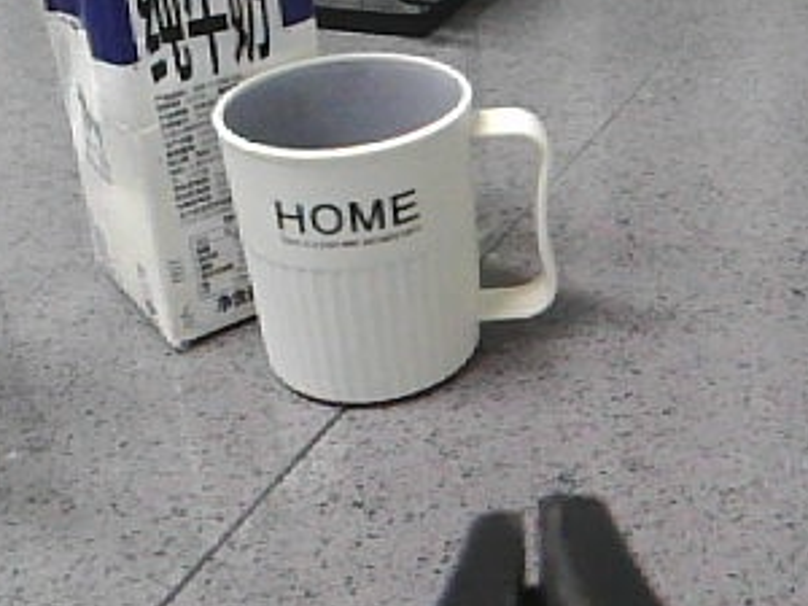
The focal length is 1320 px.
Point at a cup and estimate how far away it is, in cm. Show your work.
Position in the image: (319, 257)
Opposite edges: (365, 55), (435, 381)
Size in pixels = √((435 - 365)² + (381 - 55)²) = 333 px
Physical size ≈ 11.4 cm
Distance = focal length × physical size / size in pixels = 1320 × 11.4 / 333 = 45.2 cm
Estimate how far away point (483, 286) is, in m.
0.51
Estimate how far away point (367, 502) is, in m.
0.41
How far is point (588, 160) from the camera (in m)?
0.60
